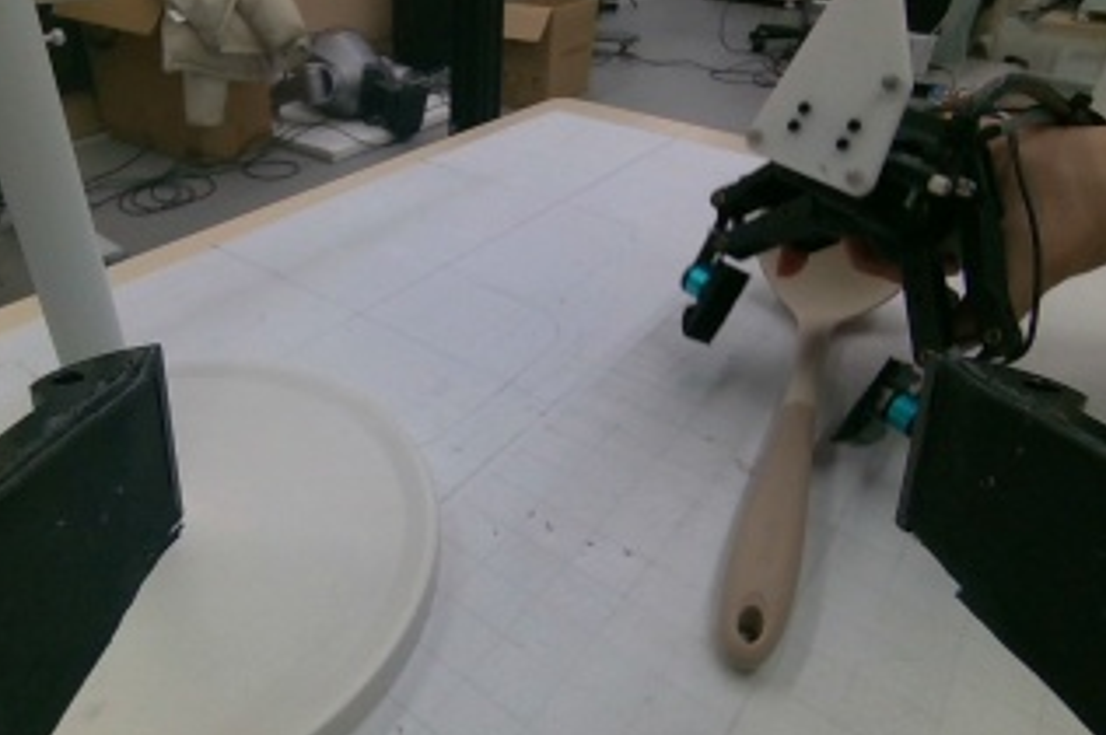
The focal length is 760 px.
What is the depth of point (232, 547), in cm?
26.6
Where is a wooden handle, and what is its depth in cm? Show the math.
Position in the image: (764, 561)
Edge pixels: (736, 529), (804, 542)
Apparent size = √((804 - 736)² + (542 - 529)²) = 69 px
Physical size ≈ 2.4 cm
Depth = focal length · physical size / apparent size = 760 · 2.4 / 69 = 26.4 cm
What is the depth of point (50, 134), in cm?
19.0
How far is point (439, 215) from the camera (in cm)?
52.9
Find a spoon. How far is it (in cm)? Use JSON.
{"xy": [831, 292], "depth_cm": 40.9}
